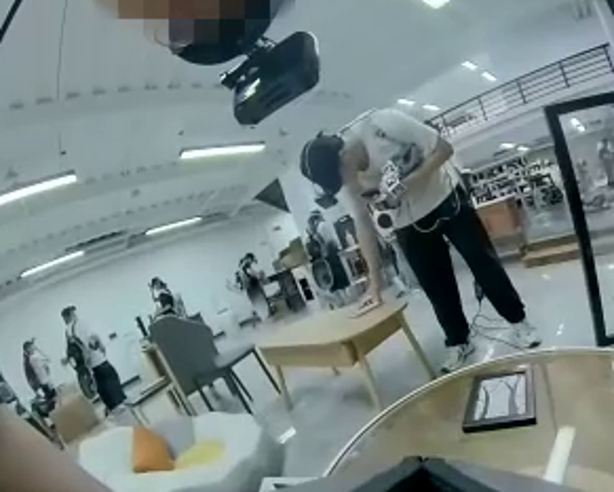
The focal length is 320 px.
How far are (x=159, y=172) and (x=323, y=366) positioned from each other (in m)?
4.513

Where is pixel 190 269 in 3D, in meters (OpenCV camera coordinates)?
(-2.234, 0.401, 6.416)

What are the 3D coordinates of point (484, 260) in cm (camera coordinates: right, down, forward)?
(85.8, 5.2, 140.5)

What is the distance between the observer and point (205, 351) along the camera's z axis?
2.005 m

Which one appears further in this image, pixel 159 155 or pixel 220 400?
pixel 159 155

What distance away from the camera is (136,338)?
20.271ft

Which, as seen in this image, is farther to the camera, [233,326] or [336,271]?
[233,326]

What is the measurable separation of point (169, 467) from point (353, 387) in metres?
1.124

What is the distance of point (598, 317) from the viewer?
0.920 m

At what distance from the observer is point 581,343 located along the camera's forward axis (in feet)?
3.566

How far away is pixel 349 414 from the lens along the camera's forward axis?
157.9cm

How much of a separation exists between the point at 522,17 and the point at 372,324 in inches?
169.56

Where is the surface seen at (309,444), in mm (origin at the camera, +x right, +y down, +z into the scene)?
(-47, 995, 1477)

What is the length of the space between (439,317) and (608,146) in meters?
1.177

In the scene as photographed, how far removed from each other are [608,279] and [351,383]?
1633mm

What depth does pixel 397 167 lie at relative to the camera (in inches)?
56.19

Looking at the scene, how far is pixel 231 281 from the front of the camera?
21.220 feet

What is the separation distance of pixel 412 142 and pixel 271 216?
549.7 cm

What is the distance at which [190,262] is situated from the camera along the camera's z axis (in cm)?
644.5

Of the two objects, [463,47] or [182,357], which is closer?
[182,357]

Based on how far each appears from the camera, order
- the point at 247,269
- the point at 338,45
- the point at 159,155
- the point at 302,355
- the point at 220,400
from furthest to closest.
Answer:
the point at 247,269 → the point at 159,155 → the point at 338,45 → the point at 220,400 → the point at 302,355

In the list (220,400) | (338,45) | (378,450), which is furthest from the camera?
(338,45)

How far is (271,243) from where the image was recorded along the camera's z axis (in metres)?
6.666
